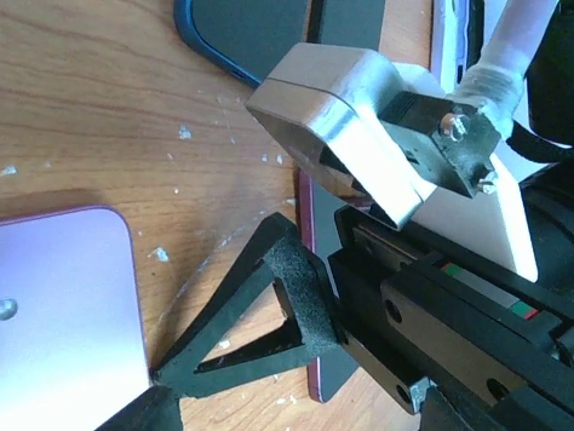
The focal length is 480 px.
Q1. Tell me how far into the scene the surface at (470,320) sits, measured from the camera. Report lengths in centimetres. No need to be exact. Return JSON.
A1. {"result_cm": 12}

Q2. Not the pixel distance, the real one: how far is the surface at (570,418) from the surface at (470,320), in centimetres? No need to be exact. Return JSON.
A2. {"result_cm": 3}

Q3. What's the extra depth of the surface at (333,407) beyond the surface at (431,97), in centimetres? No need to be exact. Return JSON.
A3. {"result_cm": 21}

Q4. I need to know which of the surface at (205,280) and the surface at (570,418) is farther from the camera. Return JSON.
A4. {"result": "surface at (205,280)"}

Q5. I need to know: is the surface at (391,426) nearer the camera than the surface at (532,234) is? Return JSON.
A5. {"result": false}

